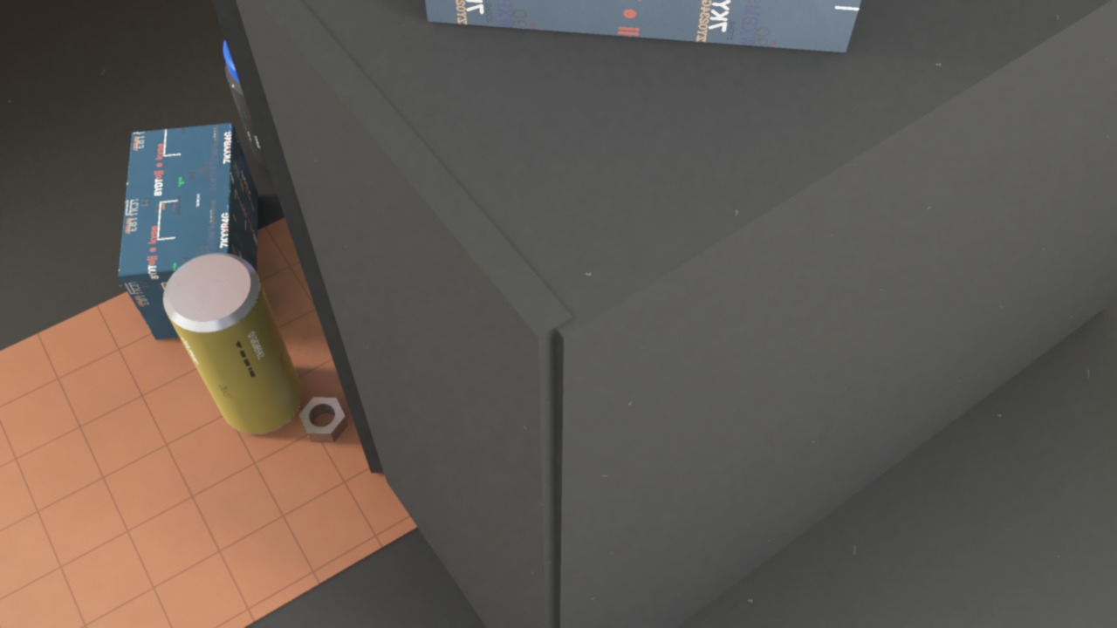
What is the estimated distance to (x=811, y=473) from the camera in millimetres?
573

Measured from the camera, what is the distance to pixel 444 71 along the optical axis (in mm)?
328

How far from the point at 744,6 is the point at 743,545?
354mm

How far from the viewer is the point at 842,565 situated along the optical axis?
0.67 metres

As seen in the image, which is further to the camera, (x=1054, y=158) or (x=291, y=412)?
(x=291, y=412)

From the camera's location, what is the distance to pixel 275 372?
0.67m

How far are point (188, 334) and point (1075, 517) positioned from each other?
0.54m

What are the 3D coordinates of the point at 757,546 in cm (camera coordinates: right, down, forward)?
(11.2, 13.1, 62.6)

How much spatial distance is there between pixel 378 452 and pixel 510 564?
20.2 centimetres

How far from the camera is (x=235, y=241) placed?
0.72 meters

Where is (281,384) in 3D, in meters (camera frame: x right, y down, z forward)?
(-0.171, 0.043, 0.686)

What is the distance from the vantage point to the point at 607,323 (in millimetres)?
289

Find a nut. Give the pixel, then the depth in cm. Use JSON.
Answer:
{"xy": [318, 410], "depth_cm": 72.0}

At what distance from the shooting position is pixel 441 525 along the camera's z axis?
1.952 feet

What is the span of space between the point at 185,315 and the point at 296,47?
312 mm

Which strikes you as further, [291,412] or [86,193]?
[86,193]

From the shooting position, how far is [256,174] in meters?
0.84
